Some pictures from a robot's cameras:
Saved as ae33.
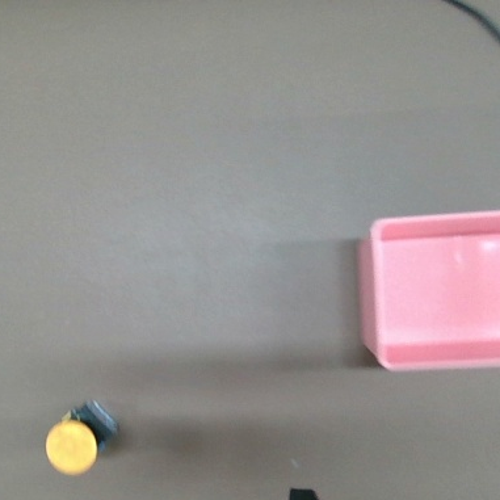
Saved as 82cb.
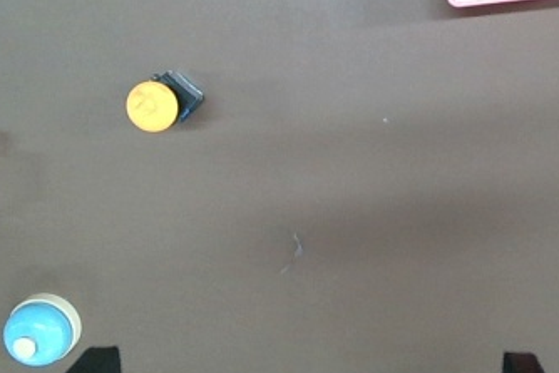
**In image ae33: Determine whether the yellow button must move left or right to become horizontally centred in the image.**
right

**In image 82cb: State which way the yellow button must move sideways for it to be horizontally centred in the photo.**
right

